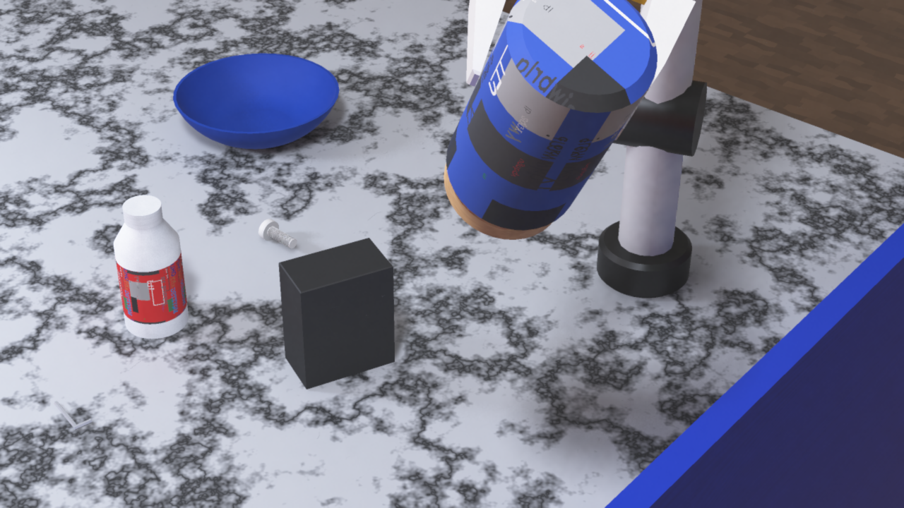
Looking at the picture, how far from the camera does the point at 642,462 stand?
1090 millimetres

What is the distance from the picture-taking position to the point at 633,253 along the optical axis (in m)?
1.249

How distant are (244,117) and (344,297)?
0.429 meters

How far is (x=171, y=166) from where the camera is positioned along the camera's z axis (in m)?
1.422

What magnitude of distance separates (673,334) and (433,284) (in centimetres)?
20.9

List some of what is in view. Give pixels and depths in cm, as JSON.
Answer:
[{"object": "bolt", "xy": [274, 233], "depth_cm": 130.8}, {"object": "box", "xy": [337, 312], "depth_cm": 112.6}]

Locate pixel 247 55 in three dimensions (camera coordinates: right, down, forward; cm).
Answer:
(-21.1, -20.5, 152.0)

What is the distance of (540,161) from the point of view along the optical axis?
0.719m

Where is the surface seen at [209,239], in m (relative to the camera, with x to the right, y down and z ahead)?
(-0.217, -0.013, 1.321)

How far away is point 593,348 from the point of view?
1.200 m

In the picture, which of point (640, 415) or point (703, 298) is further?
point (703, 298)

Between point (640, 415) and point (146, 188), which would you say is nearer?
point (640, 415)

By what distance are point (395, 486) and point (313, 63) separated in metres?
0.579

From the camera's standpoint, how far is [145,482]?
3.502ft

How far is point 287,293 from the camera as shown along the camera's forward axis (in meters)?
1.132

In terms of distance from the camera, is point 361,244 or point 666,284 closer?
point 361,244

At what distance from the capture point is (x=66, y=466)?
42.54 inches

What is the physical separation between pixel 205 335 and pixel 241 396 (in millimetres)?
86
